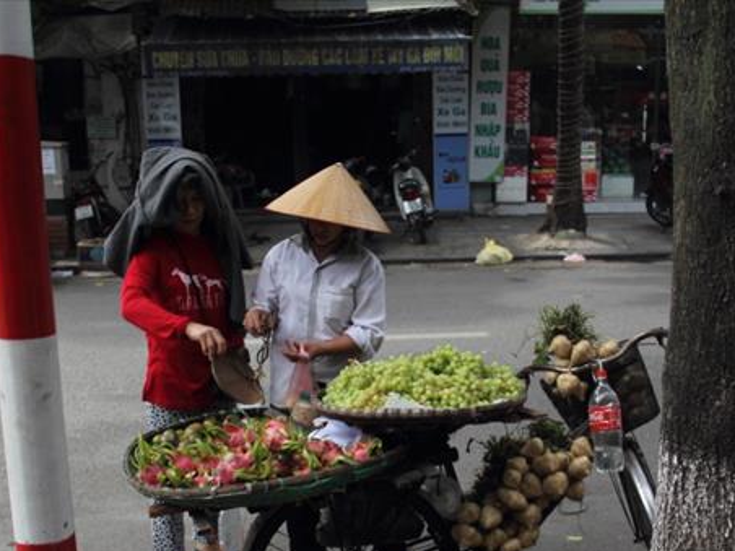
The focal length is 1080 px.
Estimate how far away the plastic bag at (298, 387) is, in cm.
419.1
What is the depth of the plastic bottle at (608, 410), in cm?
379.9
